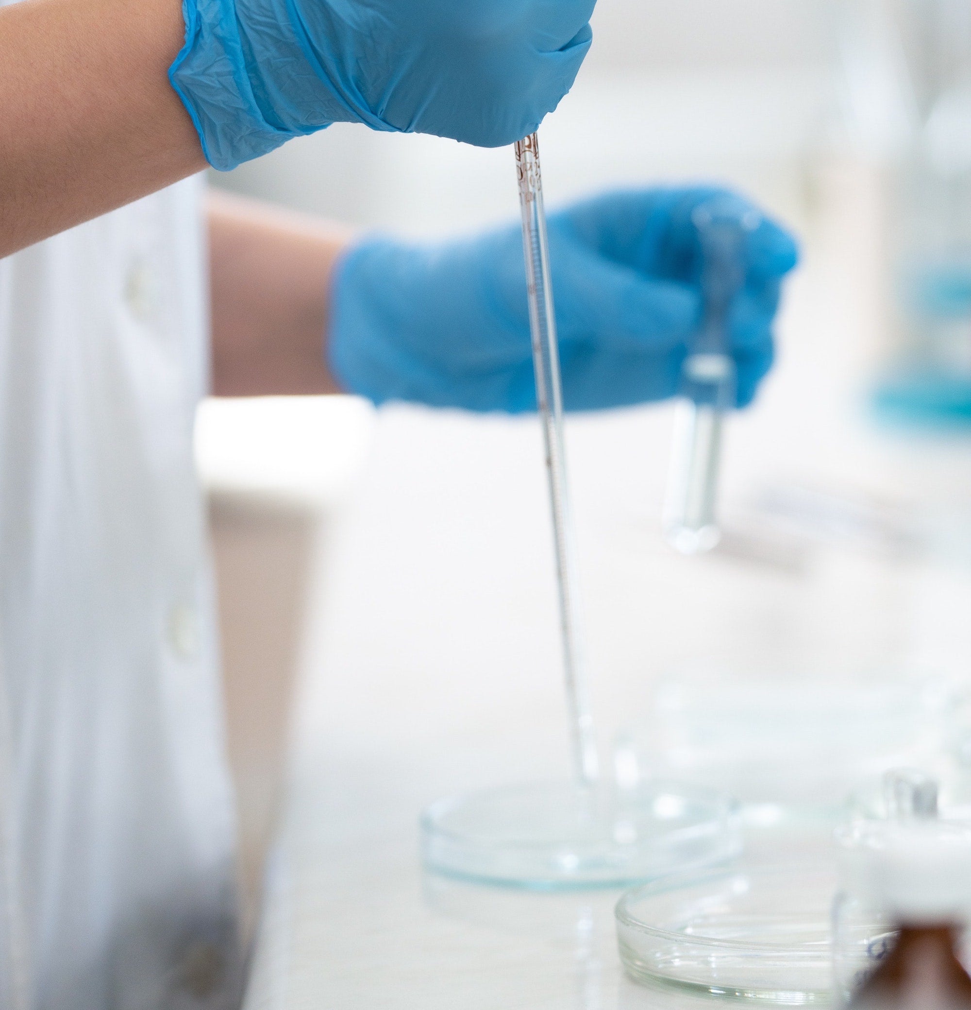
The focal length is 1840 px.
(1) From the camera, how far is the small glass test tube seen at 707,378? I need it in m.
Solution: 0.670 meters
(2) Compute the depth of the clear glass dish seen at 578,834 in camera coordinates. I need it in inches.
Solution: 20.7 inches
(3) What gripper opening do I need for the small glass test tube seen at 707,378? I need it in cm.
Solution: 1.9 centimeters
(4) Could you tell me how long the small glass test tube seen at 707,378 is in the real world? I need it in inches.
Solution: 5.1 inches
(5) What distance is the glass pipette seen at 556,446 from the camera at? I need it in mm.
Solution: 516 millimeters
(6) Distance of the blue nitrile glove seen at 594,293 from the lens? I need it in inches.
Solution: 26.0 inches
